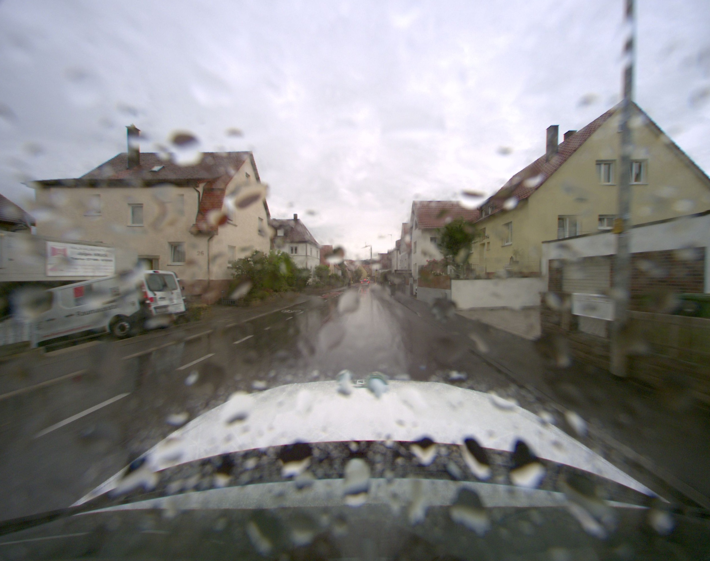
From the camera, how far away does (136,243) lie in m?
15.4

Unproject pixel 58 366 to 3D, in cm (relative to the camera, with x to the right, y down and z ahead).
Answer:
(-526, 151, 464)

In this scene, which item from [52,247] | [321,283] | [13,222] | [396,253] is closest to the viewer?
[52,247]

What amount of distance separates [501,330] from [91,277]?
13152 millimetres

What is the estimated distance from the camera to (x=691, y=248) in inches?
256

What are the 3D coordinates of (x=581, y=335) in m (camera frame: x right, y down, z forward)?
(3.78, 0.95, 4.54)

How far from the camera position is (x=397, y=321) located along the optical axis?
9887 mm

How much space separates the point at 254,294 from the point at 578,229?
1836 cm

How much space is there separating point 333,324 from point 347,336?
7.21 feet

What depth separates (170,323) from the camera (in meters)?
9.48

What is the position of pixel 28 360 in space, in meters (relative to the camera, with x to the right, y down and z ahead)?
(-6.23, 1.52, 5.00)

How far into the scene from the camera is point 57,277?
8017mm

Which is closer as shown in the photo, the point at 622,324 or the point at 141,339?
the point at 622,324

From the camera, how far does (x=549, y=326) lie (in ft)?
18.2

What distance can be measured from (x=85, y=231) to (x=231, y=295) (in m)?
8.63

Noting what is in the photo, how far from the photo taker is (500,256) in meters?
16.8

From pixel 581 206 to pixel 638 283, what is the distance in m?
7.55

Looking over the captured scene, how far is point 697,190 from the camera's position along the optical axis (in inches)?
526

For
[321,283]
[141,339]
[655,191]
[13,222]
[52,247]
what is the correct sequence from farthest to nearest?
[321,283] → [13,222] → [655,191] → [52,247] → [141,339]

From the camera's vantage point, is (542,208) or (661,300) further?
(542,208)

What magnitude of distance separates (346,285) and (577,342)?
72104 millimetres

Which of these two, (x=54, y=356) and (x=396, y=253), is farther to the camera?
(x=396, y=253)

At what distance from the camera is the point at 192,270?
1533 cm
